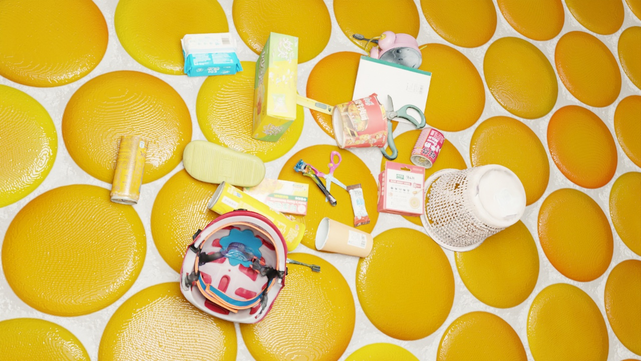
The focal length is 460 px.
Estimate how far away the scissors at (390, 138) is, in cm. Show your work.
Opposite edges: (390, 96), (383, 155)
Real size across the line of sight ≈ 15.6 cm
Size in pixels = √((390 − 383)² + (155 − 96)²) = 59 px
Depth = focal length × real size ÷ size in pixels = 460 × 15.6 ÷ 59 = 121.6 cm
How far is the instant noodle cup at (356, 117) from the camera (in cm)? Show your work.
Opposite edges: (332, 120), (387, 120)
Real size across the line of sight ≈ 13.8 cm
Size in pixels = 387 − 332 = 55 px
Depth = focal length × real size ÷ size in pixels = 460 × 13.8 ÷ 55 = 115.4 cm
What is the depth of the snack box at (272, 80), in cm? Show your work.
Opposite edges: (279, 33), (273, 141)
Real size across the line of sight ≈ 25.6 cm
Size in pixels = √((279 − 273)² + (141 − 33)²) = 108 px
Depth = focal length × real size ÷ size in pixels = 460 × 25.6 ÷ 108 = 109.0 cm
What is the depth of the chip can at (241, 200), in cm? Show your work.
Opposite edges: (213, 193), (301, 239)
Real size across the line of sight ≈ 22.0 cm
Size in pixels = √((301 − 213)² + (239 − 193)²) = 99 px
Depth = focal length × real size ÷ size in pixels = 460 × 22.0 ÷ 99 = 102.2 cm
